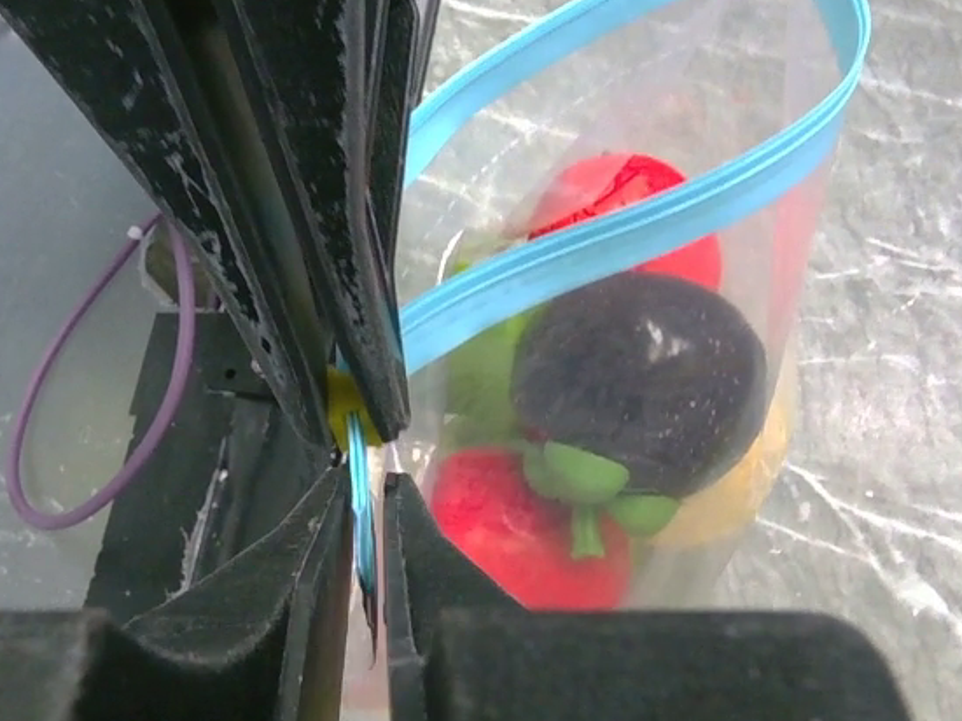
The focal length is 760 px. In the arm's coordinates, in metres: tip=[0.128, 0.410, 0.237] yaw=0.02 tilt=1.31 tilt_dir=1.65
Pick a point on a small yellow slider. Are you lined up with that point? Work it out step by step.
Small yellow slider: pixel (340, 405)
Going straight down, the gripper lands at: (365, 489)
Gap right in the image: about 0.002 m
Gap up in the image: about 0.005 m
Image right, in the arm's axes = (cos(yaw), sin(yaw)) = (cos(0.02), sin(0.02)) = (1.000, 0.020)
Image up, in the arm's axes = (-sin(yaw), cos(yaw)) = (-0.020, 1.000)
Move = gap right * image right + gap up * image up = 0.002 * (1.000, 0.020) + 0.005 * (-0.020, 1.000) = (0.002, 0.005) m
Goal = tip + move = (0.128, 0.410) + (0.002, 0.005) = (0.130, 0.415) m
Distance to move = sqrt(0.002^2 + 0.005^2) = 0.005 m
Lined up (within 0.02 m)? 0.005 < 0.02, so yes
